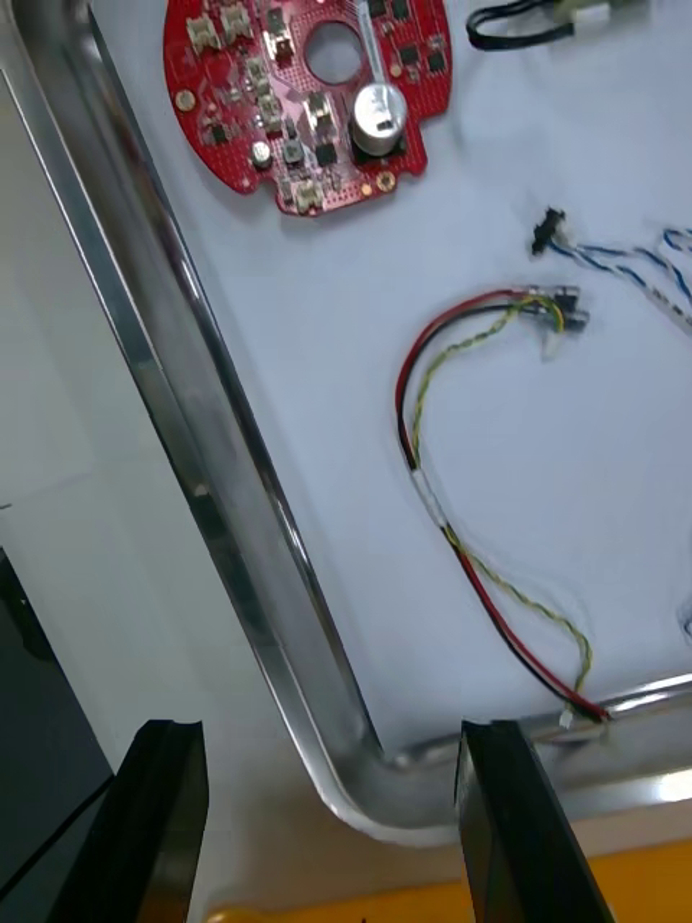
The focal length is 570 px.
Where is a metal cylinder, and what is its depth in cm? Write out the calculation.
Position in the image: (378, 120)
Opposite edges: (352, 115), (404, 124)
Apparent span = √((404 - 352)² + (124 - 115)²) = 53 px
Physical span ≈ 1.6 cm
Distance = focal length · physical span / apparent span = 570 · 1.6 / 53 = 17.2 cm
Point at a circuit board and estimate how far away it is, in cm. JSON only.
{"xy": [248, 94], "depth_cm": 17.7}
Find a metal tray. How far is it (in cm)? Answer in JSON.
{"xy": [58, 72], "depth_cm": 17.7}
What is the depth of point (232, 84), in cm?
17.7
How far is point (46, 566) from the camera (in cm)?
24.4
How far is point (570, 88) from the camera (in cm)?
17.7
